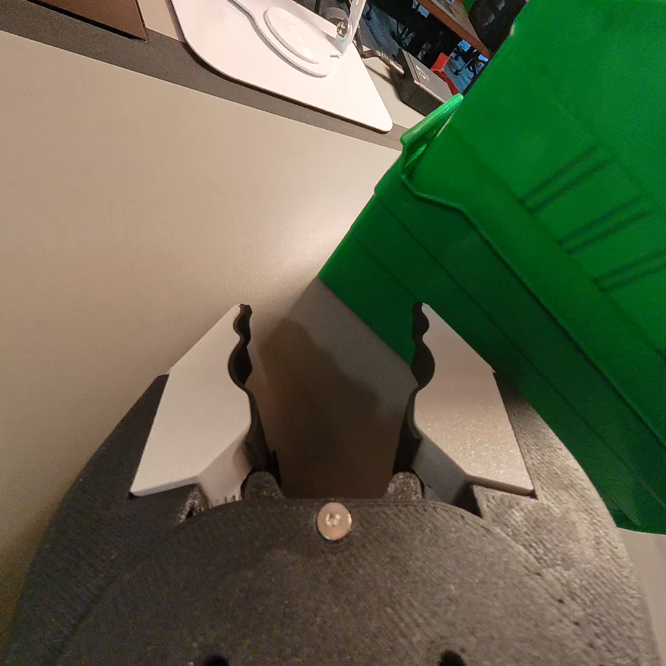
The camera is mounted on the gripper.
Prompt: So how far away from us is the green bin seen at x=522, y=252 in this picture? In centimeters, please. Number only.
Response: 11.8

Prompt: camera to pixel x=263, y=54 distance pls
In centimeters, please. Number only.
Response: 24.9

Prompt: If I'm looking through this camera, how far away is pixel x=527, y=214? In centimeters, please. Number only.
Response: 11.0

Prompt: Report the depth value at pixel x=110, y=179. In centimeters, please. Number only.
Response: 14.5

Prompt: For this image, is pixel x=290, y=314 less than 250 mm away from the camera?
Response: Yes.

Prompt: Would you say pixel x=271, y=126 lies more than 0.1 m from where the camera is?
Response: Yes.

